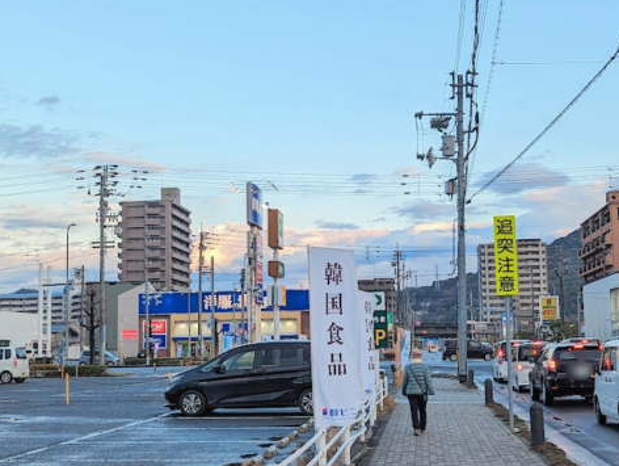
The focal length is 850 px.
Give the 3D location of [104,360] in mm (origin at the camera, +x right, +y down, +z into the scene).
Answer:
(-14671, 9123, 60480)

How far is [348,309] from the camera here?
11058mm

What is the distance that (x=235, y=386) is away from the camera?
1995 centimetres

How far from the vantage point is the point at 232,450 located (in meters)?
13.5

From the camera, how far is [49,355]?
261ft

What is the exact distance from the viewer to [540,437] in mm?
13276

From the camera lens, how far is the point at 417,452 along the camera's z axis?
13399 millimetres

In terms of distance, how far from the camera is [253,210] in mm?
31313

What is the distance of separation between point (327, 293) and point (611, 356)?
29.0ft

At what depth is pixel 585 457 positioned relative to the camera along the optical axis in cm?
1288

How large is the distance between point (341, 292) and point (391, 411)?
12.1 meters

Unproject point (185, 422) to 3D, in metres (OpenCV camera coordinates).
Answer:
(-2.74, 4.19, 18.70)

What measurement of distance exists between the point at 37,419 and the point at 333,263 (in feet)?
38.8

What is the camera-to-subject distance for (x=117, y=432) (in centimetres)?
1666

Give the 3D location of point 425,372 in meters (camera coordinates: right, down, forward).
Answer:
(2.29, 2.75, 16.63)

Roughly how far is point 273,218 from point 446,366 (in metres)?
31.2

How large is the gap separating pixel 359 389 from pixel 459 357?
76.4 ft
